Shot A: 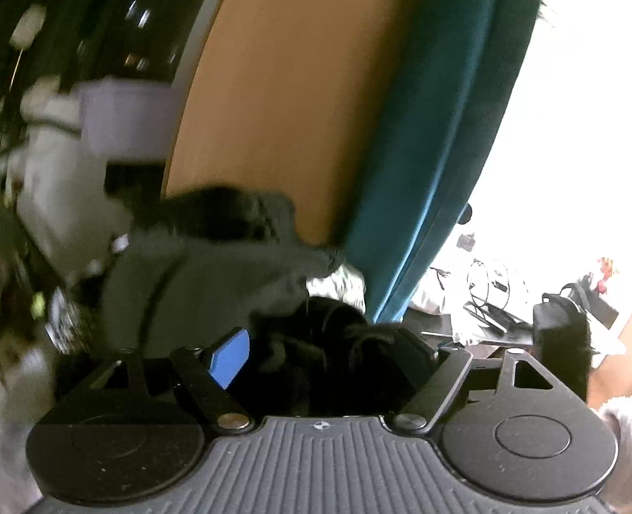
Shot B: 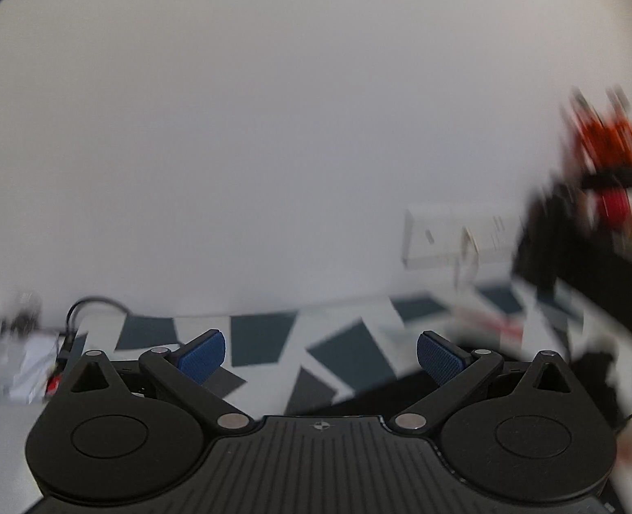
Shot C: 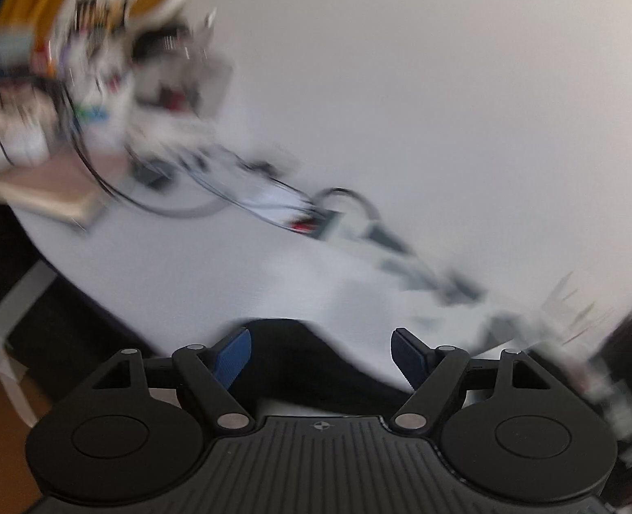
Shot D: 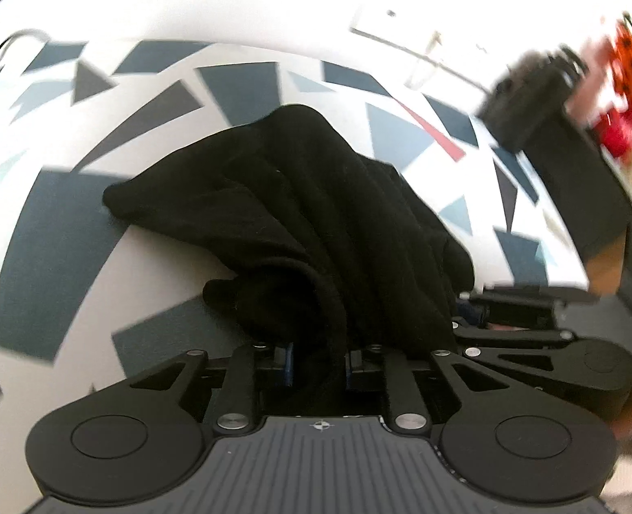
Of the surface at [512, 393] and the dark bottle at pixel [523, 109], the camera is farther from the dark bottle at pixel [523, 109].
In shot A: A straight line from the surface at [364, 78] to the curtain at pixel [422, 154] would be 12.2 centimetres long.
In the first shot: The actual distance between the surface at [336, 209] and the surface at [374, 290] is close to 12.1 centimetres.
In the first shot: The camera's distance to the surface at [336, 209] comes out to 39.9 centimetres.
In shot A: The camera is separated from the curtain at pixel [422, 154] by 31.6 centimetres.
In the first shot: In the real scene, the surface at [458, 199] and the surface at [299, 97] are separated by 22.9 centimetres, point to point.
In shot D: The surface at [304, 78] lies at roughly 29.3 centimetres from the camera.
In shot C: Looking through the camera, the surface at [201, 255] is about 28.5 centimetres away.
